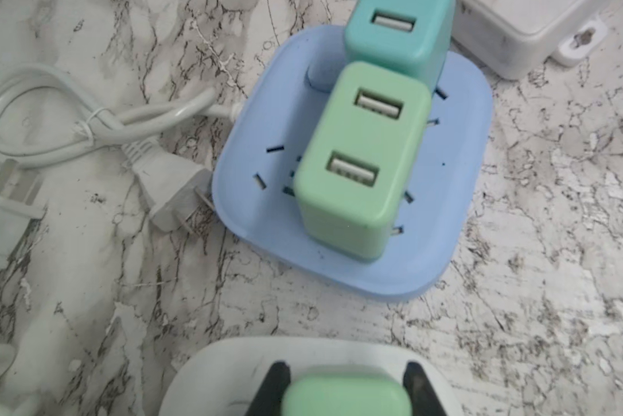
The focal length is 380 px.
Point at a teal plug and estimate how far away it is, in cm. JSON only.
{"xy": [400, 24], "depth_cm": 10.1}
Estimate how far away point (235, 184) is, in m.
0.118
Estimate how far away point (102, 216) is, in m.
0.159
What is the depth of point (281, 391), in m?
0.086
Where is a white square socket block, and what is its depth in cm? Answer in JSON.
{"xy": [526, 12], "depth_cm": 14.5}
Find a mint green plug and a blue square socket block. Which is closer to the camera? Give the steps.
Mint green plug: pixel (362, 151), depth ≈ 8.7 cm
Blue square socket block: pixel (277, 120), depth ≈ 12.6 cm
Compare the depths: 8.7 < 12.6
Answer: mint green plug
